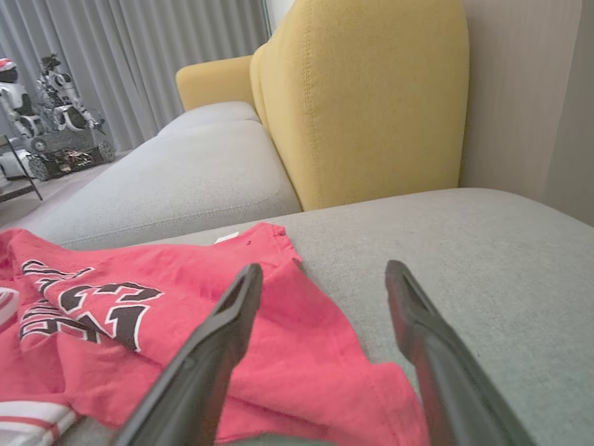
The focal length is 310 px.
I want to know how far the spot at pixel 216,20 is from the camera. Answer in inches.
roughly 124.9 inches
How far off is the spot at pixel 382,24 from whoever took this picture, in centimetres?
roughly 45.0 centimetres
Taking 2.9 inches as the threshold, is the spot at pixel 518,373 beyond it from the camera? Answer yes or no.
yes
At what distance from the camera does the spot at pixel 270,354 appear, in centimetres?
roughly 18.1 centimetres
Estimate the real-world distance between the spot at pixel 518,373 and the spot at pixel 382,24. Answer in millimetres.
roughly 473 millimetres
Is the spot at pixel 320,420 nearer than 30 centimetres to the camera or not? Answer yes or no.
yes
